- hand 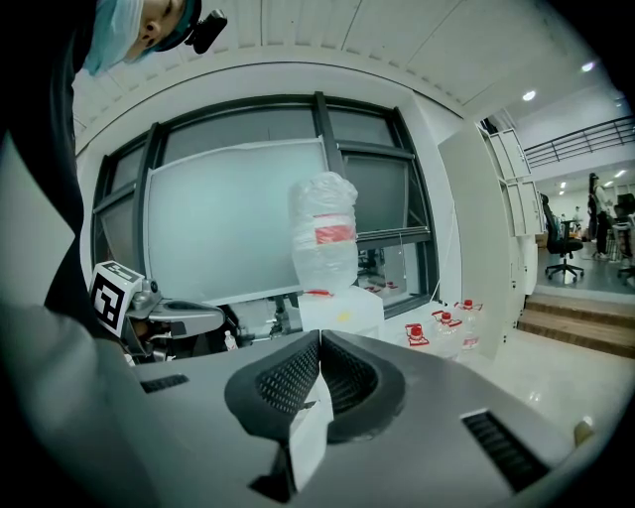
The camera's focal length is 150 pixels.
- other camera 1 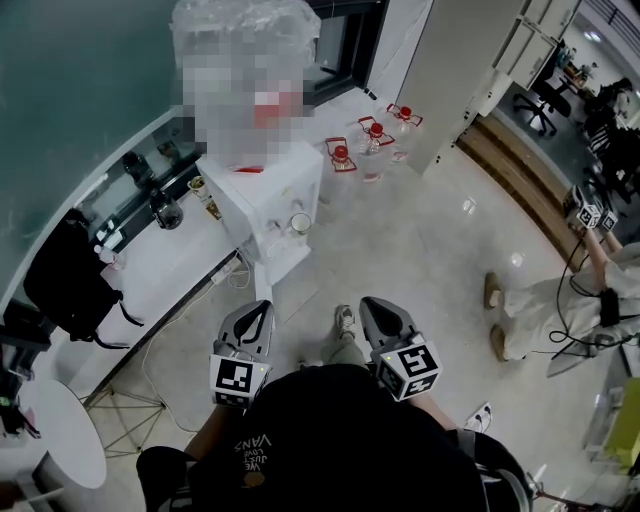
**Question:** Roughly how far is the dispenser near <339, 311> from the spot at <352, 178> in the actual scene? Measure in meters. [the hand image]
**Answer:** 1.213

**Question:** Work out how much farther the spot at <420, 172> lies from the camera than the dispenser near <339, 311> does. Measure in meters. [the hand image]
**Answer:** 0.835

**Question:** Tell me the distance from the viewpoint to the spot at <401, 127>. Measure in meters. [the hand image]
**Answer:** 1.390

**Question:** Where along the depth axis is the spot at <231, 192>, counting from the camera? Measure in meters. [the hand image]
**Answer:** 1.055

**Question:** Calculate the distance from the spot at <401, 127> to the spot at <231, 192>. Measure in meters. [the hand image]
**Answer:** 2.037

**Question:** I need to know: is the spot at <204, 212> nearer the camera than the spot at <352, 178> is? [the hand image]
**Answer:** yes

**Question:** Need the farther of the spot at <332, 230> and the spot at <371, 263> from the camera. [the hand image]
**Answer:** spot at <371, 263>

